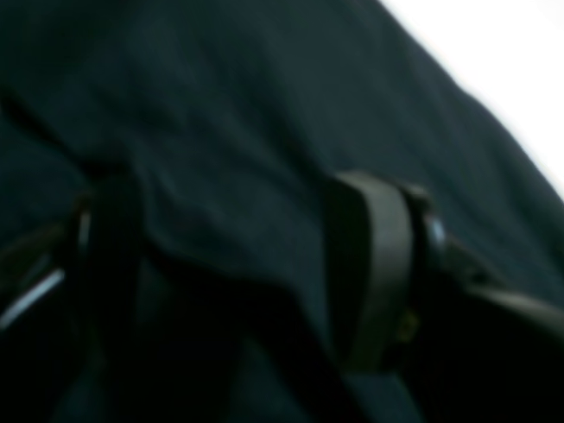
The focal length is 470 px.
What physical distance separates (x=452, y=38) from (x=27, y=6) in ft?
0.684

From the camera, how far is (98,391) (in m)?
0.123

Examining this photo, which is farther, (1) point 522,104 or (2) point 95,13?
(1) point 522,104

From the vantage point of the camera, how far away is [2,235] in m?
0.125

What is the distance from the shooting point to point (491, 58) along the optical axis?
0.275m

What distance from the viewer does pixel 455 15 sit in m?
0.273

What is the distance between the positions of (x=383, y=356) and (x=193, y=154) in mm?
95

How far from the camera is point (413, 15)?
0.254 meters

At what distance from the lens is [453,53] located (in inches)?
10.18

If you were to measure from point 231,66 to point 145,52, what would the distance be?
3.4cm

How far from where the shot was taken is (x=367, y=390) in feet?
0.469

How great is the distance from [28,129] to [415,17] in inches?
7.90

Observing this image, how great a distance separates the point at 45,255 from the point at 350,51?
17.6 centimetres

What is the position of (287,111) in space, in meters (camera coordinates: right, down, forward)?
(0.001, -0.038, 0.181)

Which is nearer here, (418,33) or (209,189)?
(209,189)

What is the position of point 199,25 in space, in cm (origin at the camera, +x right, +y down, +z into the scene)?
(-3.2, -7.2, 18.4)

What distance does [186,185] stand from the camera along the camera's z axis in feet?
0.492

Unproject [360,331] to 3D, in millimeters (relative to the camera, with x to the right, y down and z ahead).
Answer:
(15, 23, 91)

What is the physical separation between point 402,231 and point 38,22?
0.456 ft

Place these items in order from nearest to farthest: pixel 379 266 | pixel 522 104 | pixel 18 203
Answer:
pixel 379 266, pixel 18 203, pixel 522 104

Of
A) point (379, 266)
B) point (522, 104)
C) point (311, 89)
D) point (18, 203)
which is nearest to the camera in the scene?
point (379, 266)

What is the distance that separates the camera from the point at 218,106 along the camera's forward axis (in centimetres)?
17.4
